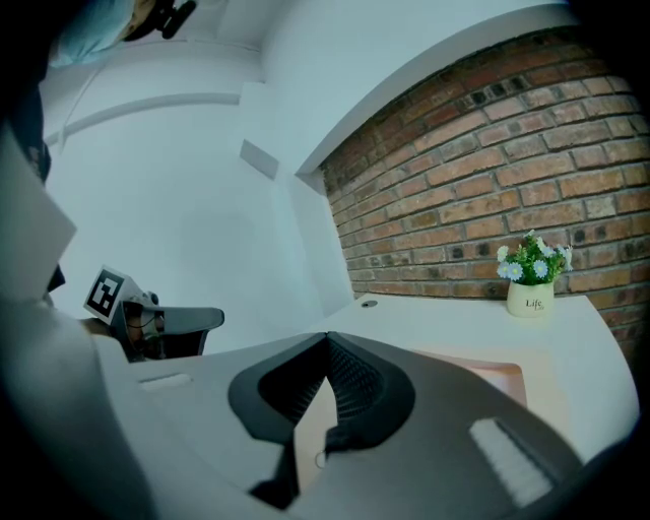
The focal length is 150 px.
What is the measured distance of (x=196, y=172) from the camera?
1.737 ft

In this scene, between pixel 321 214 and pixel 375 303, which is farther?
pixel 321 214

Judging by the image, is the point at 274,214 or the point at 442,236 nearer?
the point at 442,236

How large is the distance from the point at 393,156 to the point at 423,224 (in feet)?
0.832

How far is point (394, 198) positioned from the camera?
19.66 inches

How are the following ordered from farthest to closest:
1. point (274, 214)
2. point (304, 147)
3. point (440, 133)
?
point (274, 214), point (304, 147), point (440, 133)

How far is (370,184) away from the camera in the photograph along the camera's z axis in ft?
1.835

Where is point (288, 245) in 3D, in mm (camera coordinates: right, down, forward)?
(-189, -55, 710)

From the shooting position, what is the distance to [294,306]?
0.690 metres

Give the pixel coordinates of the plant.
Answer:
(533, 277)

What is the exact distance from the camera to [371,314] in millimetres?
506

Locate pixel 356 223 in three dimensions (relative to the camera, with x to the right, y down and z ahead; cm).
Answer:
(12.1, -14.5, 66.1)

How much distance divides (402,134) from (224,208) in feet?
2.470

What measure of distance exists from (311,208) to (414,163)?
0.480m

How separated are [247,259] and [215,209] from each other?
26.4 centimetres

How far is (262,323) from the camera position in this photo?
61.6 cm

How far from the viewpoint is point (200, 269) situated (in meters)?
0.518

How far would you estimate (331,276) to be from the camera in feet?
2.441
